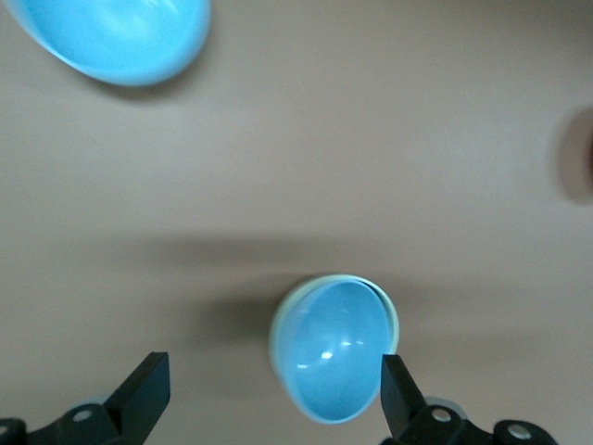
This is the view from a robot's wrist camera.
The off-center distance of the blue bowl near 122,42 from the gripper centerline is 15 cm left.
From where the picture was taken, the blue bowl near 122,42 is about 32 cm away.
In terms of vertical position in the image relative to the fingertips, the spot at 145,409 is further down.
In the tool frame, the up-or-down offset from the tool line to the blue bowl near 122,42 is 21 cm up.
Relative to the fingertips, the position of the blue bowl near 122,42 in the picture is higher.
